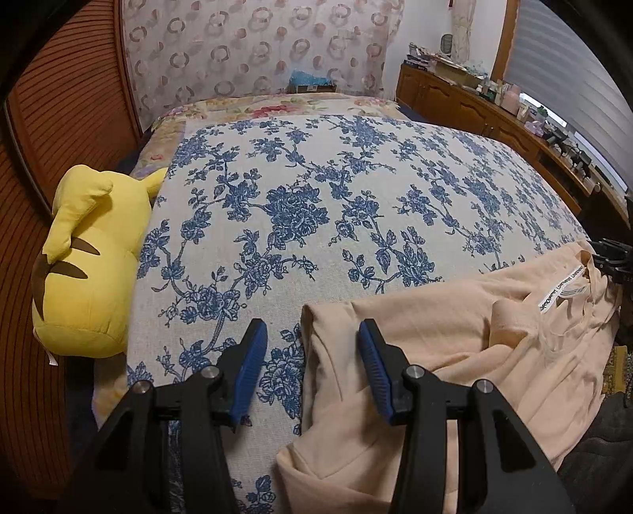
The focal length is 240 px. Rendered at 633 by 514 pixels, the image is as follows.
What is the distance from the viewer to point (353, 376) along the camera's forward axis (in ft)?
0.339

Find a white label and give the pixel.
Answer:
(556, 294)

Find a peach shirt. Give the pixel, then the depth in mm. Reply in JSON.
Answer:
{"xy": [454, 356], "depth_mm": 112}

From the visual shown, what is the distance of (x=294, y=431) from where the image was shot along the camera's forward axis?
9.6cm

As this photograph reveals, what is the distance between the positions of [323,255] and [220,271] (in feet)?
0.221

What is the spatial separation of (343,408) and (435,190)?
21.6 centimetres

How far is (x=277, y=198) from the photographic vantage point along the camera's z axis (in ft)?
0.619

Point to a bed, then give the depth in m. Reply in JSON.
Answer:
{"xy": [316, 197], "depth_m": 0.192}

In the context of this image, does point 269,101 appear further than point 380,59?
No

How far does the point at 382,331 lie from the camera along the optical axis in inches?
4.76

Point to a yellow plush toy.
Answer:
(87,260)

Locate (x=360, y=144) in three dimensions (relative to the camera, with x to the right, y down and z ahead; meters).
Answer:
(0.053, -0.139, 0.258)

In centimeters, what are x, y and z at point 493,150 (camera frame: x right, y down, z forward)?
(35.0, -22.0, 34.2)

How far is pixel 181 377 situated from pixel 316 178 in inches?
7.32

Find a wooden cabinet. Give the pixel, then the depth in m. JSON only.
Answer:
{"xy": [474, 106], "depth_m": 1.110}

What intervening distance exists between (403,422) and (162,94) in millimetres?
2225

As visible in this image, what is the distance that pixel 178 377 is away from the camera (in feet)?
0.344

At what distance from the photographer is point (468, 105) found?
45.69 inches

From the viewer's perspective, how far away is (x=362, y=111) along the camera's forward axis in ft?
3.510

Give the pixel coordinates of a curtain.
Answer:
(257, 47)

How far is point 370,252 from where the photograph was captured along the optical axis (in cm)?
16.3

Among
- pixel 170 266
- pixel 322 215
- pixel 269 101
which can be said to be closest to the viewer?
pixel 170 266

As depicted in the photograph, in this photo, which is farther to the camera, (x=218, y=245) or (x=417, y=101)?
(x=417, y=101)
